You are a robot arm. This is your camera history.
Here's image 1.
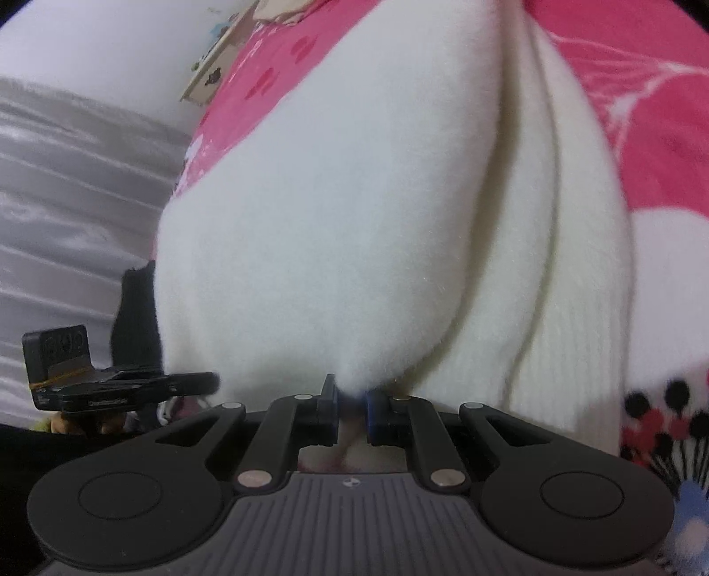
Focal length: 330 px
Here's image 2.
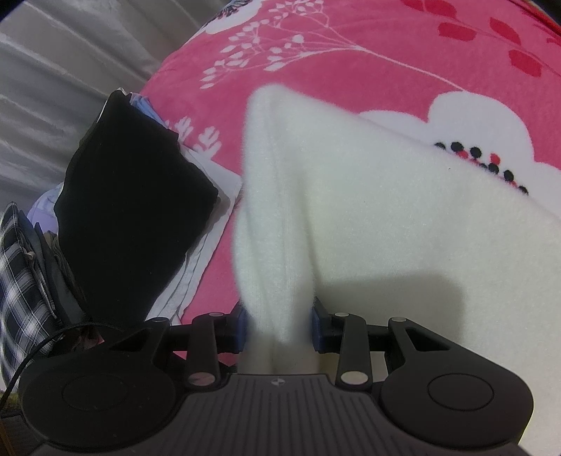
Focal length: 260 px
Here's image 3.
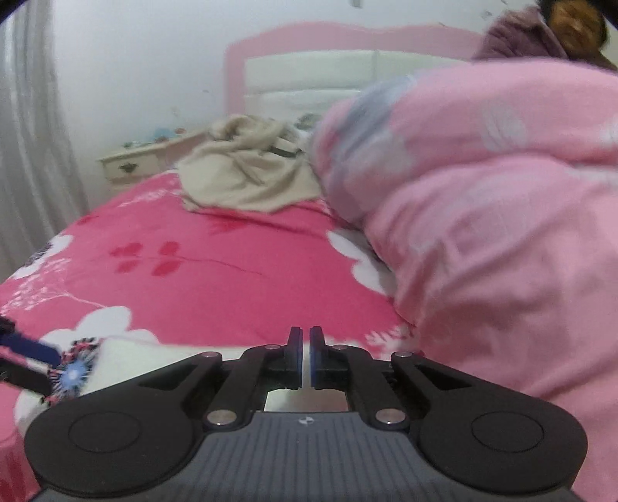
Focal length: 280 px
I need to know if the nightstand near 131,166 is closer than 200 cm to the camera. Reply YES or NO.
YES
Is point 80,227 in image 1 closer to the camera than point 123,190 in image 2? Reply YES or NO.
NO
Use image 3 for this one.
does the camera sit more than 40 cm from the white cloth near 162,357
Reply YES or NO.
NO
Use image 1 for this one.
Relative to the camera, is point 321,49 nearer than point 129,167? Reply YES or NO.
YES
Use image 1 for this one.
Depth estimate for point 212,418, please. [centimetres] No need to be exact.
7
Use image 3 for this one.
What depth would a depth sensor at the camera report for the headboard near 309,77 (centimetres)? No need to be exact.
108
